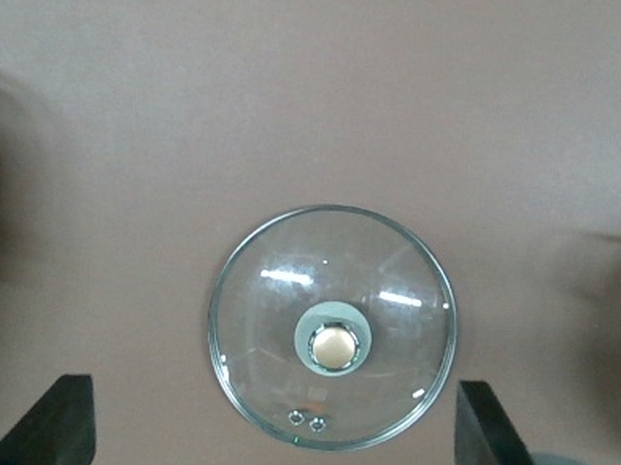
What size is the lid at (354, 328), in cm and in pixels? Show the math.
Real size ~ 23.8 cm
Endpoints: (210, 328), (455, 328)
Size in the image = 455 - 210 = 245 px
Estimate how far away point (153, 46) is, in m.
0.592
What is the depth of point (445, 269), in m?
0.601
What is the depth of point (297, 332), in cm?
56.3
